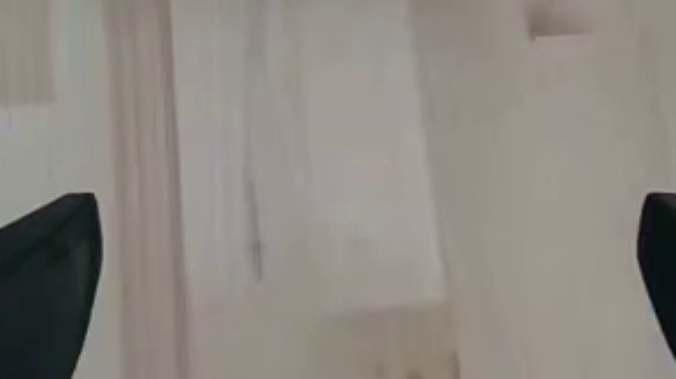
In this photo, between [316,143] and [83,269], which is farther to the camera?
[316,143]

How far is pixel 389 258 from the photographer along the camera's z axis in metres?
0.283

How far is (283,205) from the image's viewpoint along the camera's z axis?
0.930ft

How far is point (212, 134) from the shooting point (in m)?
0.285

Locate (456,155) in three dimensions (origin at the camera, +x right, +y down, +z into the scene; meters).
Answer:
(0.045, -0.014, 0.289)

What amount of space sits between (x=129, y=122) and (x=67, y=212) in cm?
19.6

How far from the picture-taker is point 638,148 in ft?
0.965

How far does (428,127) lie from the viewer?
0.951ft

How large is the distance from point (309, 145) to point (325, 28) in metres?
0.047

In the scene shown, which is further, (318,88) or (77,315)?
(318,88)

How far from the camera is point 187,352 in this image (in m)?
0.276

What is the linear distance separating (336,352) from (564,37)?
5.94 inches

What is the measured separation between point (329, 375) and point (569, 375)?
0.284 feet

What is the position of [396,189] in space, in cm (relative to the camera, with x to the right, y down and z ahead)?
(2.2, -0.1, 28.7)

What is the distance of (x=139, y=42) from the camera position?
0.287 m

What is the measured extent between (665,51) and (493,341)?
0.134m

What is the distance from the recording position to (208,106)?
0.286 meters

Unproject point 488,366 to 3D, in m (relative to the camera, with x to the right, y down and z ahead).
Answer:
(0.054, 0.063, 0.281)

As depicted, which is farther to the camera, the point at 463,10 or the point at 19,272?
the point at 463,10

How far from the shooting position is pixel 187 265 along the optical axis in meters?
0.279

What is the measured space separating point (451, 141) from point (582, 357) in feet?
0.300
